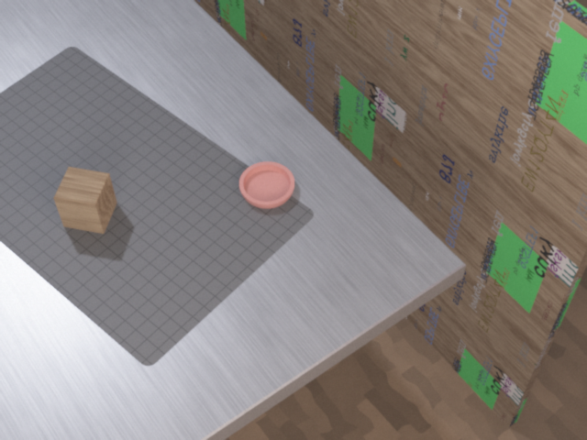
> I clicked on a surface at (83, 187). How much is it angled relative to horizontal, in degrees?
0 deg
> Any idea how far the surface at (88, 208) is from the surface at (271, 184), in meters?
0.20 m
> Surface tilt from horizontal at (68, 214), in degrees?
90 deg
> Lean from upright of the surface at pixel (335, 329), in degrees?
90 deg
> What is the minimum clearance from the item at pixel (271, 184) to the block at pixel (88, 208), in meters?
0.14 m
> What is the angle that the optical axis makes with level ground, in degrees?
53 deg
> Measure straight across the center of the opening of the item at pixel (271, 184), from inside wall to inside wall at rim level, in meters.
0.05 m
